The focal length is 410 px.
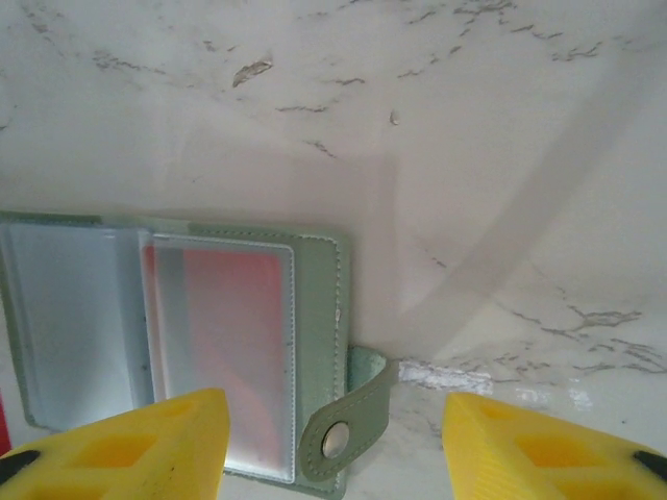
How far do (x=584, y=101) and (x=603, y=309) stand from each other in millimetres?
58

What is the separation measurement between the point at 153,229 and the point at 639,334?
0.523 feet

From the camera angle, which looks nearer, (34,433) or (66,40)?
(66,40)

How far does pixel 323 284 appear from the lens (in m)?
0.136

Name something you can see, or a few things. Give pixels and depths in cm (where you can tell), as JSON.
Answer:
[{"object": "snap strap", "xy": [349, 411], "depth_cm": 11.3}, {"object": "clear sleeve", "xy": [275, 438]}]

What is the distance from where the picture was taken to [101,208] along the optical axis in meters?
0.161

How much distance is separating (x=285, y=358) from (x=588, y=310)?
9.8 cm

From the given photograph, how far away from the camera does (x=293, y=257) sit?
0.136 metres

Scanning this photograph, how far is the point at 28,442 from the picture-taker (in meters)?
0.209

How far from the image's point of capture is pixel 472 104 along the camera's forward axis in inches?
4.50

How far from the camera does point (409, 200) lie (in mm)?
125

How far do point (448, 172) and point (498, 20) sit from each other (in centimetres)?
4.1

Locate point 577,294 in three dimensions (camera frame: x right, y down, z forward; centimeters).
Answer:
(7.1, 1.2, 11.7)

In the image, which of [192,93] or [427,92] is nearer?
[427,92]

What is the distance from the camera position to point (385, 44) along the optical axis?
117mm

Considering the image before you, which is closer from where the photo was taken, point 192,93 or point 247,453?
point 192,93

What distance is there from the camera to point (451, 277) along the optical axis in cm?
12.7

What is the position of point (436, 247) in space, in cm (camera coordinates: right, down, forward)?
(3.2, -0.2, 12.6)
